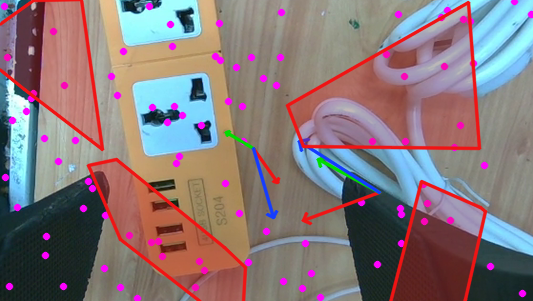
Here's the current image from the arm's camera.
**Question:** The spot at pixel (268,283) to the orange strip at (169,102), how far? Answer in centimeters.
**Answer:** around 12.4 centimetres

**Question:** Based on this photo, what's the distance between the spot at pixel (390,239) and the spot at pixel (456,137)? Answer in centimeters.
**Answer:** around 14.8 centimetres

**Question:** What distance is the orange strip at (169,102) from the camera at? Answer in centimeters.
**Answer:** around 17.8 centimetres

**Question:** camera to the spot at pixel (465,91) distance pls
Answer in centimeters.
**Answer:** around 19.2 centimetres

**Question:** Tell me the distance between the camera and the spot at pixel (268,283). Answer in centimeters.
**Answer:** around 24.1 centimetres

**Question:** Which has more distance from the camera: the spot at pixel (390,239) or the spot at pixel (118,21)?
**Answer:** the spot at pixel (118,21)

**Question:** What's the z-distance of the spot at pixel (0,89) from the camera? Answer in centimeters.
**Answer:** around 20.0 centimetres

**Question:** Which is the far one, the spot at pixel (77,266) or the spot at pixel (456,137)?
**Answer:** the spot at pixel (456,137)

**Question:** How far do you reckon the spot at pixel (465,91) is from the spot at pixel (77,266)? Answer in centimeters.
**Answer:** around 17.5 centimetres

